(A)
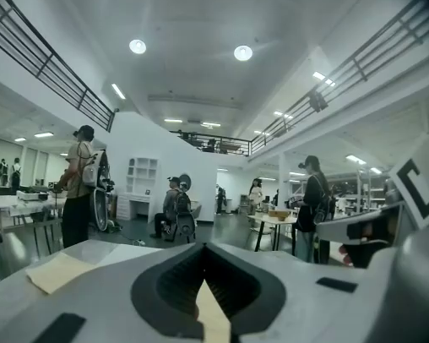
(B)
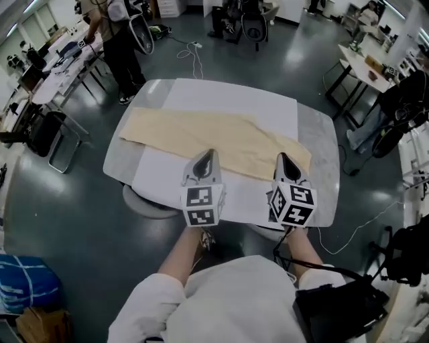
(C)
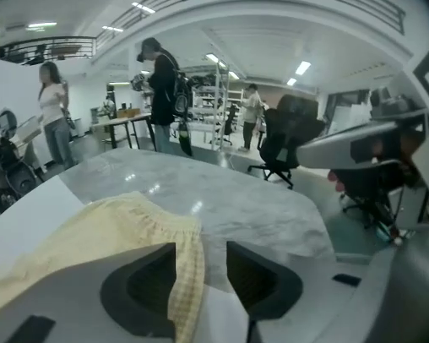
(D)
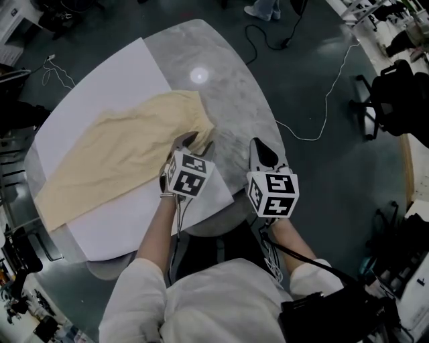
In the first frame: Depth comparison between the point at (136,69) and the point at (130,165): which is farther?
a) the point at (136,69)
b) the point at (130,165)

a

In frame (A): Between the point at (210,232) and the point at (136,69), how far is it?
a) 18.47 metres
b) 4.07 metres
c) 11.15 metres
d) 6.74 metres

d

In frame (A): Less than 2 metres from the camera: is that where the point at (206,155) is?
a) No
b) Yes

a

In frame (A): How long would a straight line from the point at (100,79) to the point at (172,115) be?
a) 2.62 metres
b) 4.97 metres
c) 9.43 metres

b

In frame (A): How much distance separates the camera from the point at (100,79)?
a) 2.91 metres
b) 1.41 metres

a

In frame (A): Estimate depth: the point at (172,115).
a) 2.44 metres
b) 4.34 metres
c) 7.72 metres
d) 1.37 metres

c

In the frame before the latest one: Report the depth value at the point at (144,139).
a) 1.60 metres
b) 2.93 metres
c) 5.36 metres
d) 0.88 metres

b

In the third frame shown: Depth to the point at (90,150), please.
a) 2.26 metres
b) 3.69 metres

a

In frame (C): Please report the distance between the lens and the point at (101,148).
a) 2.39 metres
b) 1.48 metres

a

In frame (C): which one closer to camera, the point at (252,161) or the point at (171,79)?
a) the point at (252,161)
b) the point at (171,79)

b

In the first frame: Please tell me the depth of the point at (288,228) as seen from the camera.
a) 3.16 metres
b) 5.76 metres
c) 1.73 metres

a

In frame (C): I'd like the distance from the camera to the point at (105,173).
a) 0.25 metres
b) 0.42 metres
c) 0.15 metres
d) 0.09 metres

a

